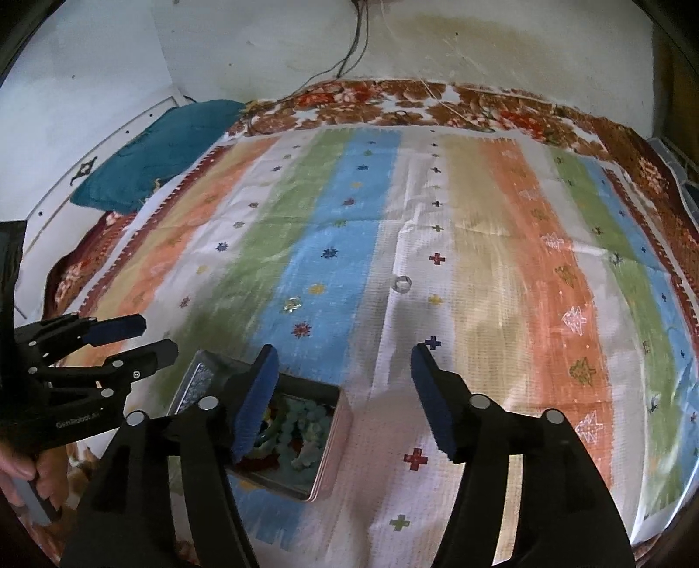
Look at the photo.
Along the camera's viewing axis, the surface at (x=134, y=287) is 378 mm out.
Relative to the camera, the surface at (x=260, y=119) sits at a depth of 783 mm.
From the camera's viewpoint, the closer of the surface at (x=311, y=208) and the surface at (x=426, y=275) is the surface at (x=426, y=275).
From the camera's viewpoint, the closer of the surface at (x=392, y=354) and the surface at (x=290, y=440) is the surface at (x=290, y=440).
The surface at (x=346, y=467) has a depth from the camera of 194 mm.
